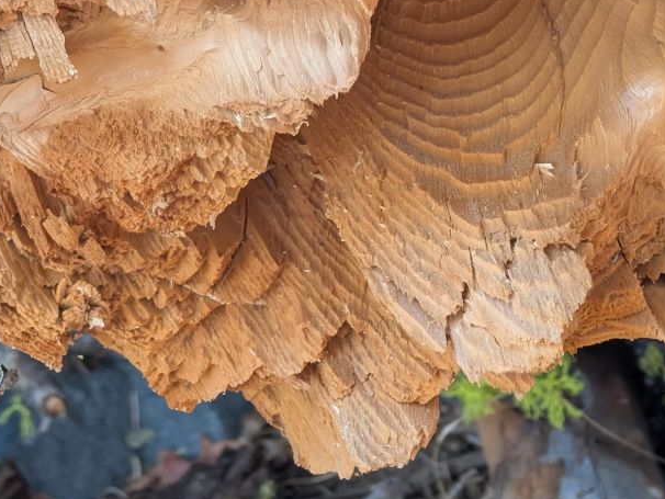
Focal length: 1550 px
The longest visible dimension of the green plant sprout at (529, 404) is 0.062 m.
